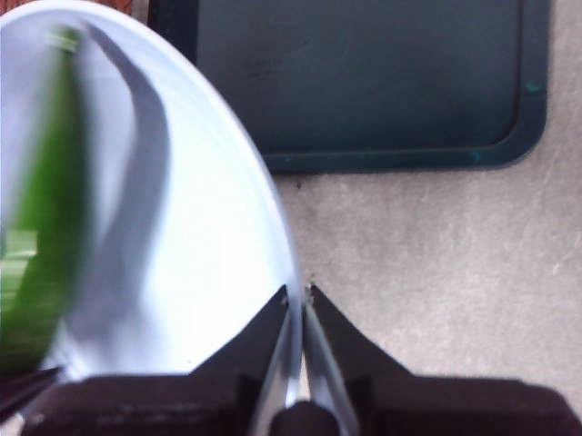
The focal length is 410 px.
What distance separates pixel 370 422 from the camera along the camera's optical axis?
0.06 metres

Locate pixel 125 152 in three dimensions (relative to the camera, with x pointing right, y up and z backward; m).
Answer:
(-0.071, 0.027, -0.169)

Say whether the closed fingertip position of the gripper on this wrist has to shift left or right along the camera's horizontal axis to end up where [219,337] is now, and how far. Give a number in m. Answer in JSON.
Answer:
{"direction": "left", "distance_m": 0.031}

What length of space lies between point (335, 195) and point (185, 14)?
182 millimetres

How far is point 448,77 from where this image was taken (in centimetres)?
22.3

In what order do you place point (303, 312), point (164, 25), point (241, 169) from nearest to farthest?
1. point (303, 312)
2. point (241, 169)
3. point (164, 25)

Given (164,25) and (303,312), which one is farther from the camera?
(164,25)

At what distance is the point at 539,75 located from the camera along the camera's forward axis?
20.2cm

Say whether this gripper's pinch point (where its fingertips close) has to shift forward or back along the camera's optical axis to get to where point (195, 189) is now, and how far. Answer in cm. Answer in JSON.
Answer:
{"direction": "forward", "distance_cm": 3.0}

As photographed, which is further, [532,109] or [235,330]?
[532,109]

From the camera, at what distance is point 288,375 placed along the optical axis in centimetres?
11.8

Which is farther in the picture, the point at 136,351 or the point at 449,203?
the point at 449,203

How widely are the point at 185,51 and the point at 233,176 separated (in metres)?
0.20

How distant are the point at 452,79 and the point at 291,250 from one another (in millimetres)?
160

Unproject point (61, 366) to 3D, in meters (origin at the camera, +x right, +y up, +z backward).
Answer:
(-0.108, -0.068, -0.187)

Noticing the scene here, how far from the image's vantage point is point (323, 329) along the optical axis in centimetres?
9.9

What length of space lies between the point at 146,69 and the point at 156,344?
0.358ft

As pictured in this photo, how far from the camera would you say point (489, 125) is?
213 mm

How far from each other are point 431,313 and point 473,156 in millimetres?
86

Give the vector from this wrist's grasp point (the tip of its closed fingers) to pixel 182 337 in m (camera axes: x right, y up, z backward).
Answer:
(-0.048, -0.019, -0.043)

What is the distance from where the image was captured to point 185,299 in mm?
165

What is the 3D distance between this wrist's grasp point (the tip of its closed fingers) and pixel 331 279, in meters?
0.13

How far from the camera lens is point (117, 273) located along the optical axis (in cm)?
18.0

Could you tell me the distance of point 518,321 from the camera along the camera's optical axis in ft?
0.67

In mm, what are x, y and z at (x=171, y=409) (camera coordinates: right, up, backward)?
(-16, -25, -53)

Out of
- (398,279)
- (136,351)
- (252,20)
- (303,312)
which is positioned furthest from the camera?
(252,20)

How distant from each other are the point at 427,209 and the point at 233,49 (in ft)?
0.56
